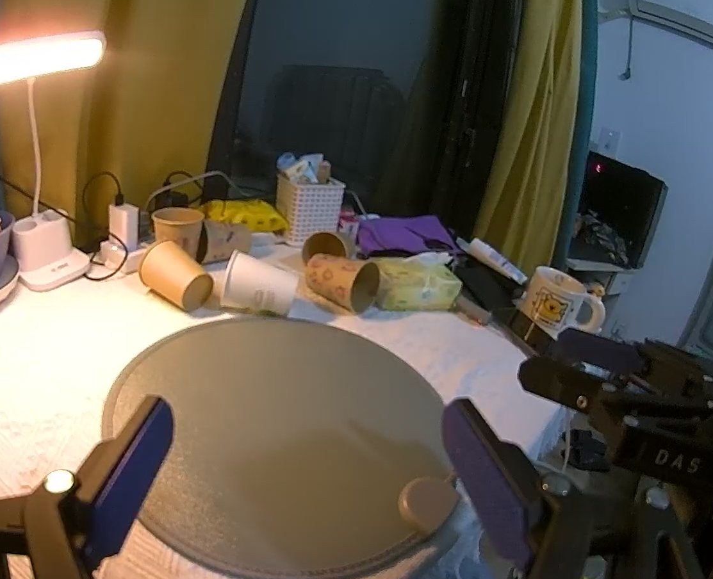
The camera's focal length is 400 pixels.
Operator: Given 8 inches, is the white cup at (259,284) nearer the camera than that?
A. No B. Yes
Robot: A. No
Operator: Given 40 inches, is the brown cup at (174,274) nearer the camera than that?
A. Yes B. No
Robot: A. Yes
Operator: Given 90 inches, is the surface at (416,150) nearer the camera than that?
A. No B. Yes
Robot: B. Yes
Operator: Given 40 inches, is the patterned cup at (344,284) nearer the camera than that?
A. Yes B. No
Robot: A. Yes
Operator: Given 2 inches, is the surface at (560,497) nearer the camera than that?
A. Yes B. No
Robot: B. No
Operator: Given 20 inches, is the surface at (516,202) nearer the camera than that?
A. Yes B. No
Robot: B. No
